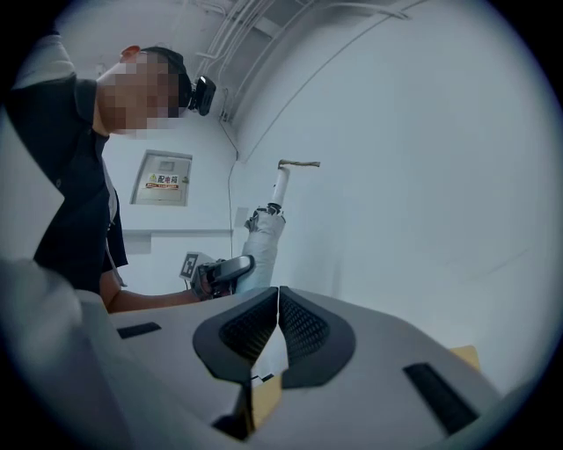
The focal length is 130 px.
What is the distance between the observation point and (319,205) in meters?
0.573

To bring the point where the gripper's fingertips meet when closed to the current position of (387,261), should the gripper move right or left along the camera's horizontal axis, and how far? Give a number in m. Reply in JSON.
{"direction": "right", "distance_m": 0.352}

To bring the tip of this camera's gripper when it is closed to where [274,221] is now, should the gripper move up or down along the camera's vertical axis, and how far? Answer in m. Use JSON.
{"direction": "up", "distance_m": 0.060}

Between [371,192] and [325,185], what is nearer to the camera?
[371,192]

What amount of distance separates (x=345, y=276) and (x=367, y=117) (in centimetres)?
63.2

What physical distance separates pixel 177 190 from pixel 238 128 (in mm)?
1057

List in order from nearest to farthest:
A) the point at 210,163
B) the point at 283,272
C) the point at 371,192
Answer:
the point at 371,192, the point at 283,272, the point at 210,163

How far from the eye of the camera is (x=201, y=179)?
1057mm

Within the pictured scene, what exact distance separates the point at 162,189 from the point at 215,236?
1.995 feet

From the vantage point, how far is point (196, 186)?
101.2 centimetres

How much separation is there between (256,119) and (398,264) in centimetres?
146.9

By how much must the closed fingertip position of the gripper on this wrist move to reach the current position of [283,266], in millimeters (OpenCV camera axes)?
(15, 190, 636)

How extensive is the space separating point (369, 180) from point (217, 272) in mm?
523

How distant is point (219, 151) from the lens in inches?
49.13

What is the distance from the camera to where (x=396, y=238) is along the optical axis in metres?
0.345

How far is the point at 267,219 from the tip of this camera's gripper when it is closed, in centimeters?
16.3

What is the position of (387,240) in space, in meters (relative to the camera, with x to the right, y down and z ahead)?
(0.342, 0.052, 0.366)

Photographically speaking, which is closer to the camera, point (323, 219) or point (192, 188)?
point (323, 219)

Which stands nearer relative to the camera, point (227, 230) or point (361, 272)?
point (361, 272)

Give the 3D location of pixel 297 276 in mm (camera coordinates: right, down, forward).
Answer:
(79, 268, 658)

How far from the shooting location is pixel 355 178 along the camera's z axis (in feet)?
1.466

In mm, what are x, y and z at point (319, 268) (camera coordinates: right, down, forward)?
(165, 195, 562)

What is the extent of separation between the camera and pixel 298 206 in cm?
66.6

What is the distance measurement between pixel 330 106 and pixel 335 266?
0.740 meters

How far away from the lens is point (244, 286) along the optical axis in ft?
0.691

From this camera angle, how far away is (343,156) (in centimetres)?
47.9

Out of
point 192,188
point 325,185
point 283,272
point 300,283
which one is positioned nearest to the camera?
point 325,185
